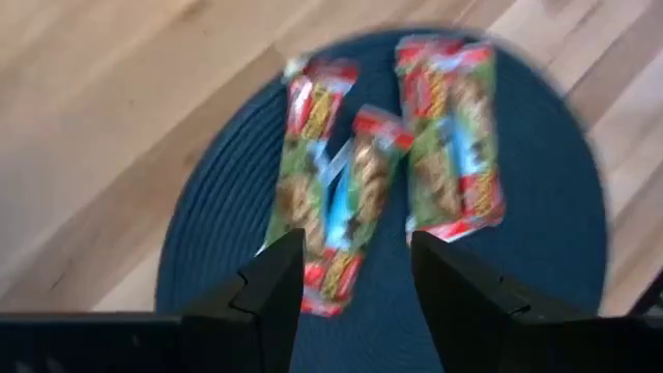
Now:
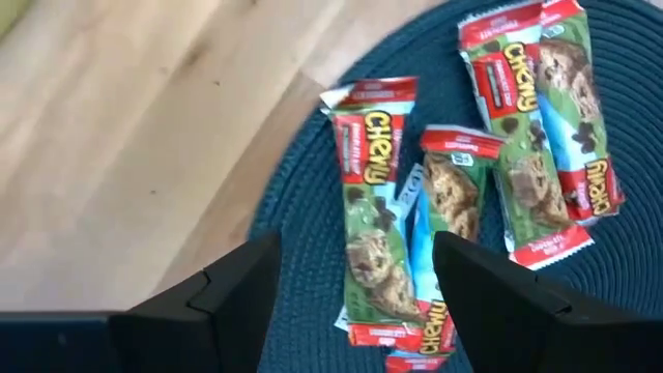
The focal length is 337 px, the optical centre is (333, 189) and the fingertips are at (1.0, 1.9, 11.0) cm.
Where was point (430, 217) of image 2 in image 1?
[348, 180]
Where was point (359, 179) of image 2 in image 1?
[298, 133]
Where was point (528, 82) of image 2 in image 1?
[442, 98]
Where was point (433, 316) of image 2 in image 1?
[335, 263]
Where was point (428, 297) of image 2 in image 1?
[334, 246]
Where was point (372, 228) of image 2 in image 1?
[300, 175]
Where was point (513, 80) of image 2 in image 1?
[430, 93]
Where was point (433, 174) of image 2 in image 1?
[357, 147]
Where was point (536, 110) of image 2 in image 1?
[442, 119]
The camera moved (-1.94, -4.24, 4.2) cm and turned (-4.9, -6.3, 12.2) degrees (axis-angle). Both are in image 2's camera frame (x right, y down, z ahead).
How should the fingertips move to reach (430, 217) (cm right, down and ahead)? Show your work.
In image 1: (348, 180)
Lens distortion: small
Corrected for the turn = (348, 180) rotated by (4.9, 6.3, -12.2) degrees = (380, 144)
Shift in y = 144 - 217 = -73 px
Pixels from centre = 144 - 189 = -45 px
Depth = (focal length * move down - pixels from centre * move ahead) / shift = (337 * (-4.24) - (-45) * 4.2) / (-73) = (-1428.88 - (-189)) / (-73) = -1239.88 / (-73) = 17.0 cm
Right of the camera = (x - centre x) * depth / focal length = (430 - 333) * 17.0 / 337 = 4.9 cm
Down from the camera = (y - centre y) * depth / focal length = (217 - 189) * 17.0 / 337 = 1.4 cm
From the fingertips = (right, down, depth) - fingertips = (4.9, 1.4, 17.0) - (1.0, 1.9, 11.0) = (3.9, -0.5, 6.0) cm
Between the fingers? no
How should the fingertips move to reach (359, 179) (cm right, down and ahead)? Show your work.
In image 1: (298, 133)
Lens distortion: small
Corrected for the turn = (298, 133) rotated by (4.9, 6.3, -12.2) degrees = (320, 108)
Shift in y = 108 - 179 = -71 px
Pixels from centre = 108 - 189 = -81 px
Depth = (focal length * move down - pixels from centre * move ahead) / shift = (337 * (-4.24) - (-81) * 4.2) / (-71) = (-1428.88 - (-340.2)) / (-71) = -1088.68 / (-71) = 15.3 cm
Right of the camera = (x - centre x) * depth / focal length = (359 - 333) * 15.3 / 337 = 1.2 cm
Down from the camera = (y - centre y) * depth / focal length = (179 - 189) * 15.3 / 337 = -0.5 cm
From the fingertips = (right, down, depth) - fingertips = (1.2, -0.5, 15.3) - (1.0, 1.9, 11.0) = (0.2, -2.4, 4.3) cm
Between the fingers? no
